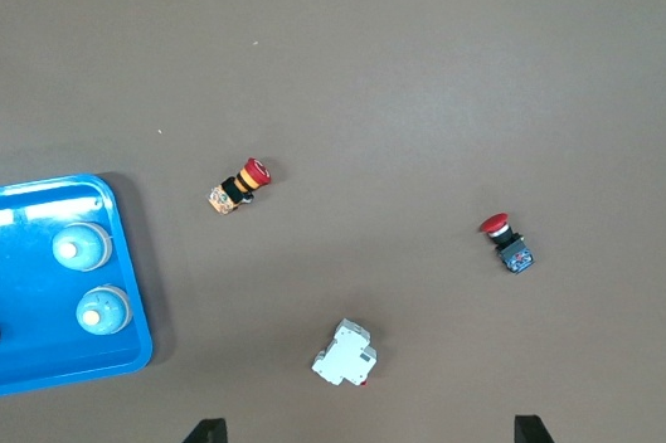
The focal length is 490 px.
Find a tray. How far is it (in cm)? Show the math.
Location: (45, 350)
Endpoints: (42, 180), (77, 382)
Apparent span = √((77 − 42)² + (382 − 180)²) = 205 px
Real span ≈ 26.5 cm
Distance = focal length × real span / apparent span = 490 × 26.5 / 205 = 63.3 cm
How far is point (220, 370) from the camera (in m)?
0.675
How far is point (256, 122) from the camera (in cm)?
62.5
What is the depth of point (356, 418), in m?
0.696
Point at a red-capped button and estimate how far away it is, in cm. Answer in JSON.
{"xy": [496, 222], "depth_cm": 63.6}
